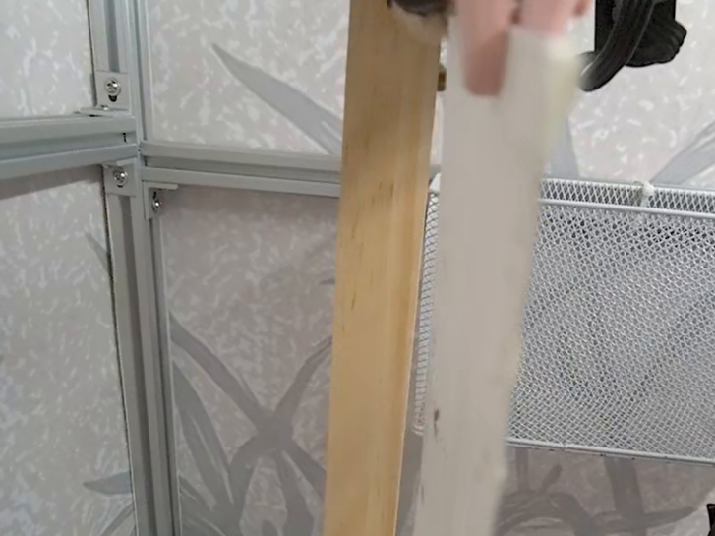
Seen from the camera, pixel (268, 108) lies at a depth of 23 in.
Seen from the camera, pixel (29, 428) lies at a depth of 20 in.
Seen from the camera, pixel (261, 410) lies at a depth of 26 in.
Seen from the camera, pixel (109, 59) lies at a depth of 23 in.
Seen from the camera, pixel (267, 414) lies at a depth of 26 in.
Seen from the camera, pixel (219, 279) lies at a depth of 25 in.
